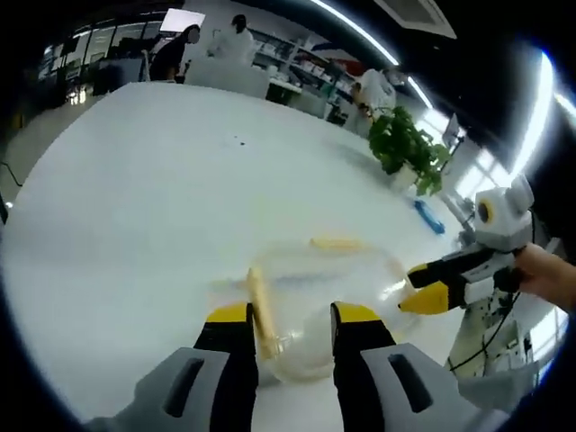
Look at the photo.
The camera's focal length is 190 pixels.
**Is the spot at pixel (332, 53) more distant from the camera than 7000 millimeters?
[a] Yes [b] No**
[b] No

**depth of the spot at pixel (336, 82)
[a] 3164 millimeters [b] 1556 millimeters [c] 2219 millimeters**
[a] 3164 millimeters

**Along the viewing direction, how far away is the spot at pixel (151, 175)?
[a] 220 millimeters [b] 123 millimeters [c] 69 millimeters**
[a] 220 millimeters

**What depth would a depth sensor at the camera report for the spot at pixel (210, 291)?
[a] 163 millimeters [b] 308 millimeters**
[a] 163 millimeters

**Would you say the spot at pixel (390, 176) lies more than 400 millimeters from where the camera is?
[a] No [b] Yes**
[b] Yes

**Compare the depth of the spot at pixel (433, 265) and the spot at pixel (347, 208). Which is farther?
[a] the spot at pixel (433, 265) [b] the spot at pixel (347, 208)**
[b] the spot at pixel (347, 208)

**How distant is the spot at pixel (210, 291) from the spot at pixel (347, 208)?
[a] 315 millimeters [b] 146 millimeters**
[a] 315 millimeters

